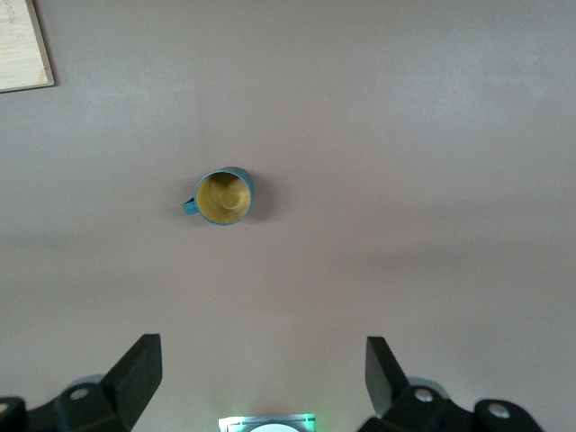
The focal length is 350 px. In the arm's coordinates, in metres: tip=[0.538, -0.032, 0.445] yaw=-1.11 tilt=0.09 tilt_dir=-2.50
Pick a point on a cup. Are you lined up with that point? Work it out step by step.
Cup: pixel (223, 196)
Where the gripper would land: (277, 199)
Offset right in the picture ≈ -0.091 m
Offset up in the picture ≈ 0.008 m
Picture right, in the arm's axes = (cos(yaw), sin(yaw)) = (cos(-1.11), sin(-1.11)) = (0.445, -0.896)
Picture up, in the arm's axes = (-sin(yaw), cos(yaw)) = (0.896, 0.445)
Move = offset right * picture right + offset up * picture up = -0.091 * (0.445, -0.896) + 0.008 * (0.896, 0.445) = (-0.033, 0.085) m
Target = tip + move = (0.538, -0.032) + (-0.033, 0.085) = (0.505, 0.053) m
Length of the move = sqrt((-0.033)^2 + 0.085^2) = 0.091 m
Lined up (within 0.02 m)? 0.091 >= 0.02, so no
